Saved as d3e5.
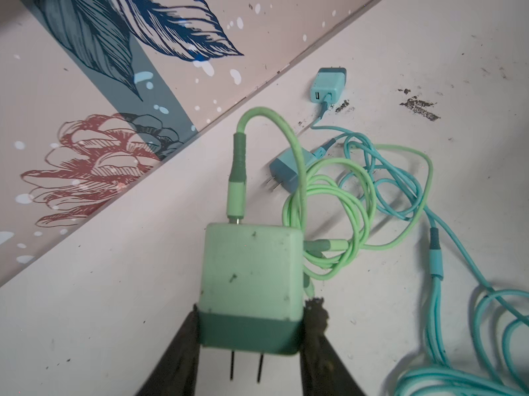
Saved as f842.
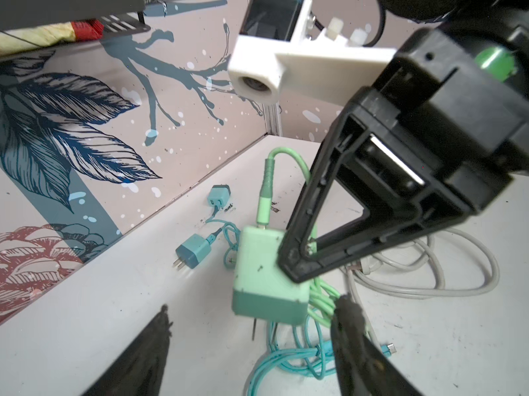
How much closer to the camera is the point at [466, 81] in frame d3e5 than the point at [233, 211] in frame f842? 6.9 inches
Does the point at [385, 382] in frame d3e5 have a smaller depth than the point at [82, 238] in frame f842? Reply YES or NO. YES
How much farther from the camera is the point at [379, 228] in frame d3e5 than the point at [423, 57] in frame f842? 5.9 inches
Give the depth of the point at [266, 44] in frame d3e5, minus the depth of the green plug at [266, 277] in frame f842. 11.5 inches
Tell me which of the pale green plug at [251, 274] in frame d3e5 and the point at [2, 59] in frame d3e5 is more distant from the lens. the point at [2, 59] in frame d3e5
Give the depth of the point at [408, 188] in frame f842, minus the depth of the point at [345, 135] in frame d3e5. -7.7 inches
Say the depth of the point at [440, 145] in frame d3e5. approximately 10.4 inches
